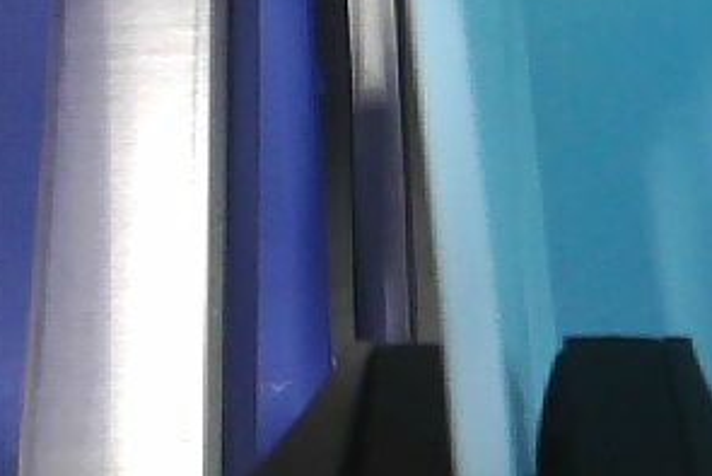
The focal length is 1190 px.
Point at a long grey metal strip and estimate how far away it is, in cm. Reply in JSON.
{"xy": [119, 448], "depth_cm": 22.6}
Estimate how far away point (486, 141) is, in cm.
10.1
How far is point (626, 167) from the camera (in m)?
0.203
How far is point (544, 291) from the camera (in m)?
0.193
